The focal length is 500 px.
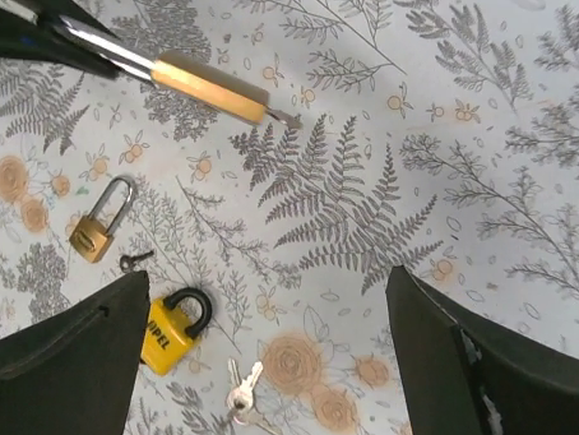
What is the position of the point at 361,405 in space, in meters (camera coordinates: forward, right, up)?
(0.332, 0.048, -0.124)

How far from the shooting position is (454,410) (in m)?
0.097

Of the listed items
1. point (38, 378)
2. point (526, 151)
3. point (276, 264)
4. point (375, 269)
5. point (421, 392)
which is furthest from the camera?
point (276, 264)

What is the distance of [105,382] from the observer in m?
0.109

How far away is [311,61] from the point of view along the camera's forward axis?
331 mm

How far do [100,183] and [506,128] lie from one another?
296 mm

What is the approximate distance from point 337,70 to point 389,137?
0.055 meters

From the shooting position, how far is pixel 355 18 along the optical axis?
1.050 feet

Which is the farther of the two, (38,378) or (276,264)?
(276,264)

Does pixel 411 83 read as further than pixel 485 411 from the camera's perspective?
Yes

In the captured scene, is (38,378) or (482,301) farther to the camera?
(482,301)

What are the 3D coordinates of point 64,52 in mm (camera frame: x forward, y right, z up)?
(219, -100, 73)

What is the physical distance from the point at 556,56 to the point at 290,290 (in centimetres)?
21.4

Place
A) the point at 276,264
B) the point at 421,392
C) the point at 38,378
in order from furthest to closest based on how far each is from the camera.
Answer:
the point at 276,264, the point at 421,392, the point at 38,378

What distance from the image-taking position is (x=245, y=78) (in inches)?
13.67

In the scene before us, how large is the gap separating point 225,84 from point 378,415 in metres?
0.234

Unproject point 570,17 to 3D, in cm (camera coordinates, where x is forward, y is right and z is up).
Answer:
(28.0, 15.6, 11.1)

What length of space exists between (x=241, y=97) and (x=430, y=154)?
0.473 ft

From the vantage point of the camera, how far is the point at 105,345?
10.9 centimetres

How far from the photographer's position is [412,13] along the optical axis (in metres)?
0.308

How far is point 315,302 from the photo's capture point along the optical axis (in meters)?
0.339

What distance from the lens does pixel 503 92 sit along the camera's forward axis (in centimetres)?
29.4

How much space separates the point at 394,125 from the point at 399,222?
6.1 cm
